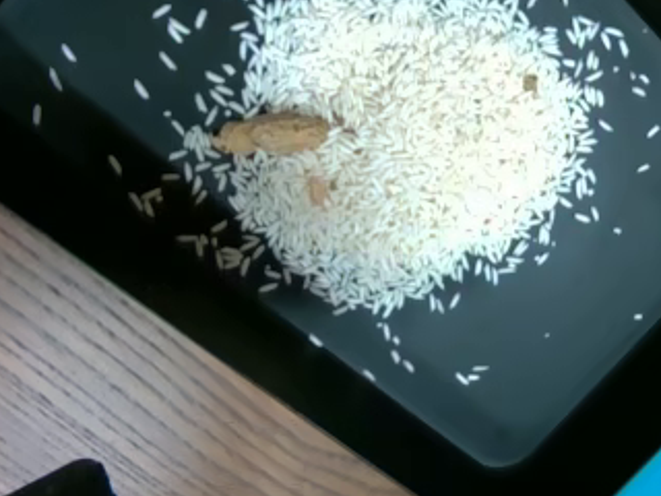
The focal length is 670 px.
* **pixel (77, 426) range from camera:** 10.5 inches
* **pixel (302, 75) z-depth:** 8.9 inches
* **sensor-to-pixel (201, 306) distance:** 9.3 inches
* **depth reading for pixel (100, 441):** 10.6 inches
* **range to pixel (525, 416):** 10.3 inches
